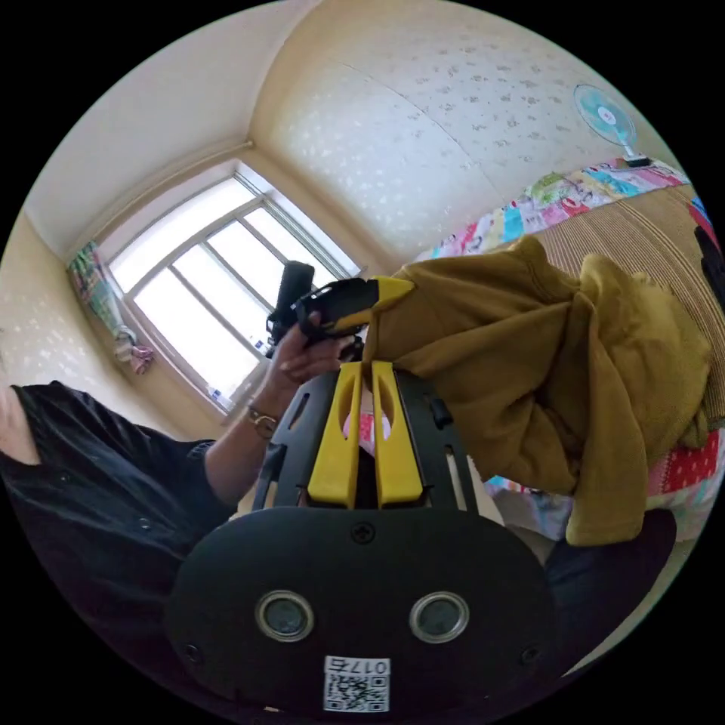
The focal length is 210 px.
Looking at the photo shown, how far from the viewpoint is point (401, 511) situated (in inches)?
1.90

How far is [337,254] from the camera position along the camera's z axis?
209.2cm

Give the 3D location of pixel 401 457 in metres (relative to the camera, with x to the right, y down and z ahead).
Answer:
(0.013, 0.031, 0.069)

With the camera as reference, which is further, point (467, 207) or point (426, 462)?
point (467, 207)

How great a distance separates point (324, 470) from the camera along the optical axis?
2.56 inches

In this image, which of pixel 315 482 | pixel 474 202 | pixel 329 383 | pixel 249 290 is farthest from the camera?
pixel 249 290

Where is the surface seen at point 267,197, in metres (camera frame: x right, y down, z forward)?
(-1.122, -2.009, 1.839)

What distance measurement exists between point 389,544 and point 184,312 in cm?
218.4

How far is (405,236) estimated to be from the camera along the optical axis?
71.12 inches

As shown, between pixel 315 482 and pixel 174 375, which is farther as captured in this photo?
pixel 174 375

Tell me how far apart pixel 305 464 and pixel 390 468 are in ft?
0.094

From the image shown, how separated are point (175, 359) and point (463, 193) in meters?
2.668

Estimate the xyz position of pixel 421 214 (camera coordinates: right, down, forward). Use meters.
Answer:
(0.517, -1.359, 1.532)

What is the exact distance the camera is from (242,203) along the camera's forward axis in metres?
1.730

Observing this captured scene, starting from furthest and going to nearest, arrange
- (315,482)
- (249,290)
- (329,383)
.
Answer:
(249,290)
(329,383)
(315,482)

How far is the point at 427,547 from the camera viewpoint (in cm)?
4.0

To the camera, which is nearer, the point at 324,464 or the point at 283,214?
the point at 324,464

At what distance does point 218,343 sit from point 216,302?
15.40 inches

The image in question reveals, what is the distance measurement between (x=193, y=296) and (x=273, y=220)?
1230 mm

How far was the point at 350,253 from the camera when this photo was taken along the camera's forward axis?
203.3 centimetres

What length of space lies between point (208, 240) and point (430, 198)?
214.9 centimetres

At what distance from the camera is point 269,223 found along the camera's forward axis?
1.909 m

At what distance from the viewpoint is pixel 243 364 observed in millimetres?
1675
